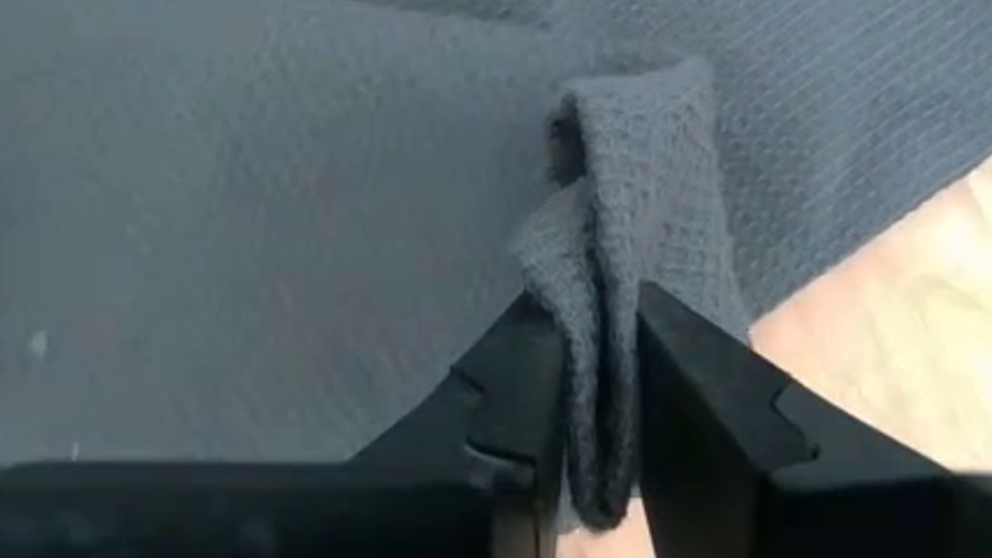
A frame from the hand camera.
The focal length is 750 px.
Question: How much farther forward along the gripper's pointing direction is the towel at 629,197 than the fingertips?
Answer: About 0.012 meters.

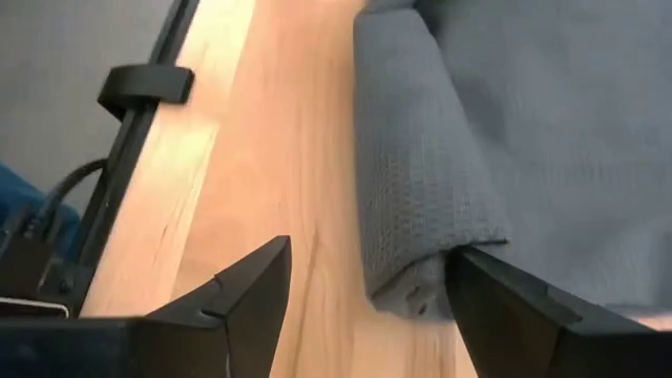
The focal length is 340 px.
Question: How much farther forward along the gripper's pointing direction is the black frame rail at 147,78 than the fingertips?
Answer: About 0.131 meters.

